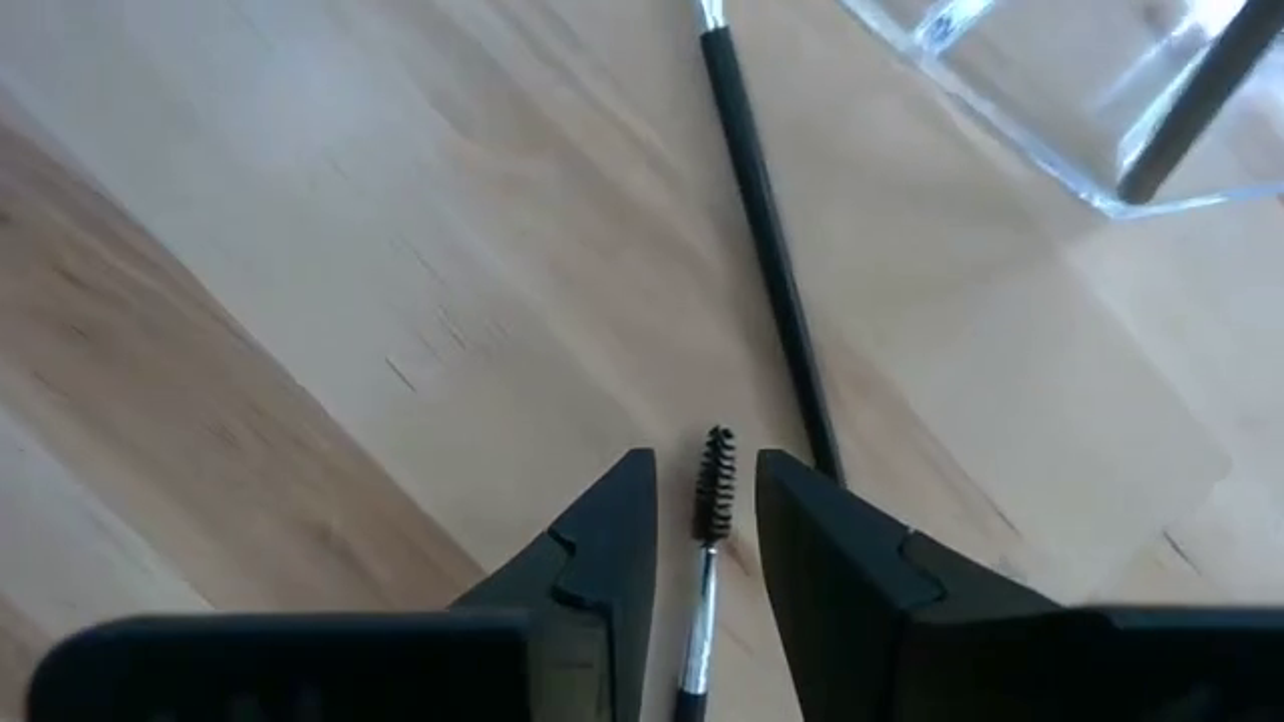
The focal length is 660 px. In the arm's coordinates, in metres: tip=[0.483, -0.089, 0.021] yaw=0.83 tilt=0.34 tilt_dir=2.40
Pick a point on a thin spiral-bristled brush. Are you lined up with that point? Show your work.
Thin spiral-bristled brush: pixel (715, 482)
Where the gripper would land: (706, 453)
Error right in the picture: about 0.003 m
Error up in the picture: about -0.006 m
Picture right, in the arm's axes = (cos(yaw), sin(yaw)) = (cos(0.83), sin(0.83)) = (0.675, 0.738)
Picture up, in the arm's axes = (-sin(yaw), cos(yaw)) = (-0.738, 0.675)
Move = error right * picture right + error up * picture up = 0.003 * (0.675, 0.738) + (-0.006) * (-0.738, 0.675) = (0.006, -0.002) m
Goal = tip + move = (0.483, -0.089) + (0.006, -0.002) = (0.489, -0.091) m
Length of the move = sqrt(0.006^2 + (-0.002)^2) = 0.006 m
Lined up (within 0.02 m)? 0.006 < 0.02, so yes
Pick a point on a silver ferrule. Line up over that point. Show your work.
Silver ferrule: pixel (707, 602)
Where the gripper would land: (706, 453)
Error right in the picture: about 0.001 m
Error up in the picture: about -0.031 m
Picture right, in the arm's axes = (cos(yaw), sin(yaw)) = (cos(0.83), sin(0.83)) = (0.675, 0.738)
Picture up, in the arm's axes = (-sin(yaw), cos(yaw)) = (-0.738, 0.675)
Move = error right * picture right + error up * picture up = 0.001 * (0.675, 0.738) + (-0.031) * (-0.738, 0.675) = (0.024, -0.020) m
Goal = tip + move = (0.483, -0.089) + (0.024, -0.020) = (0.507, -0.109) m
Length of the move = sqrt(0.024^2 + (-0.020)^2) = 0.031 m
Lined up to begin with (within 0.02 m)? 0.031 >= 0.02, so no
